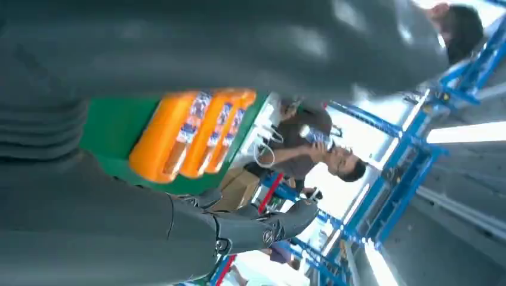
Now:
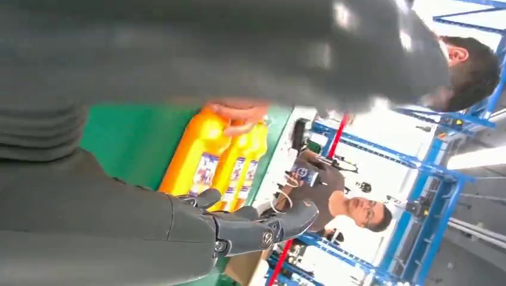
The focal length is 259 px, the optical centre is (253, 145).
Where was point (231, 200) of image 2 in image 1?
[215, 145]
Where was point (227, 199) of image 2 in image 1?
[211, 144]
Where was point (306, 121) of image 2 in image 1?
hidden
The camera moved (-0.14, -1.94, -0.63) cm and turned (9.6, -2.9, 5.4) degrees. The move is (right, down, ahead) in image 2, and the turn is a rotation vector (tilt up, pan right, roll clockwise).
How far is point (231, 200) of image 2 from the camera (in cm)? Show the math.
Match in image 1: (215, 145)
Lens distortion: small
With the camera's turn undone = (215, 145) rotated by (-9.6, 2.9, -5.4) degrees = (230, 192)
Disparity in y = 192 - 200 = -8 px, too small to triangulate
Estimated depth ~ 57.9 cm
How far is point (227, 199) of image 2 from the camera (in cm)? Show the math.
Match in image 1: (211, 144)
Lens distortion: small
With the camera's turn undone = (211, 144) rotated by (-9.6, 2.9, -5.4) degrees = (226, 191)
Disparity in y = 191 - 199 = -8 px, too small to triangulate
Estimated depth ~ 55.1 cm
